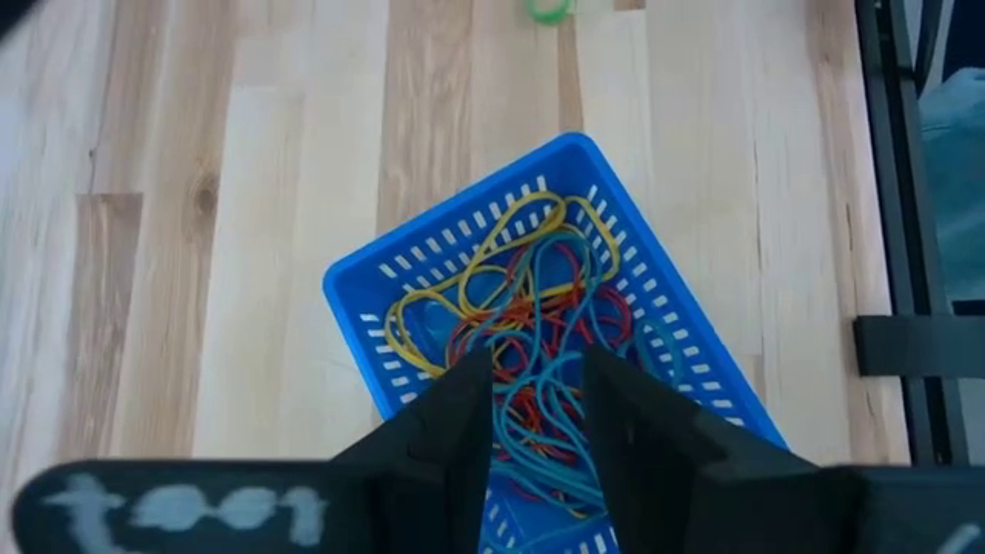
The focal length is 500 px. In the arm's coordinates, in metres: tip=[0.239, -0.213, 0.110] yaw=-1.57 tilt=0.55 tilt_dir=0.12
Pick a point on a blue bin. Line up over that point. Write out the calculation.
Blue bin: at (419, 254)
Where the gripper would land: (538, 376)
Gap right in the picture: about -0.047 m
Gap up in the picture: about 0.047 m
Picture right, in the arm's axes = (cos(yaw), sin(yaw)) = (cos(-1.57), sin(-1.57)) = (0.001, -1.000)
Picture up, in the arm's axes = (-sin(yaw), cos(yaw)) = (1.000, 0.001)
Move = gap right * picture right + gap up * picture up = -0.047 * (0.001, -1.000) + 0.047 * (1.000, 0.001) = (0.047, 0.047) m
Target = tip + move = (0.239, -0.213) + (0.047, 0.047) = (0.286, -0.166) m
Distance to move = sqrt(0.047^2 + 0.047^2) = 0.066 m
Already lined up (within 0.02 m)? 0.066 >= 0.02, so no
